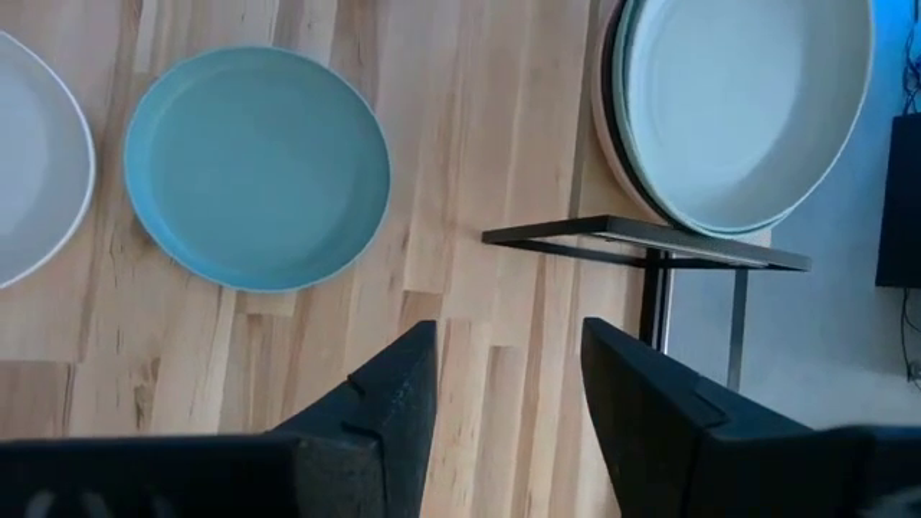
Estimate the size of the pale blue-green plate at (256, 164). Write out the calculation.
Real size ≈ 18.5 cm
Opposite edges: (256, 48), (256, 289)
Apparent size = 289 - 48 = 241 px
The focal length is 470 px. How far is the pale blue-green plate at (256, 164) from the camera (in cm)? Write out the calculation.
Depth = focal length · real size / apparent size = 470 · 18.5 / 241 = 36.1 cm
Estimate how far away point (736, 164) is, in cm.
32.6
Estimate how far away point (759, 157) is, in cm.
33.3
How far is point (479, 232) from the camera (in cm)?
44.4
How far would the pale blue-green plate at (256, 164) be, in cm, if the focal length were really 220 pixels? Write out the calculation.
Depth = focal length · real size / apparent size = 220 · 18.5 / 241 = 16.9 cm
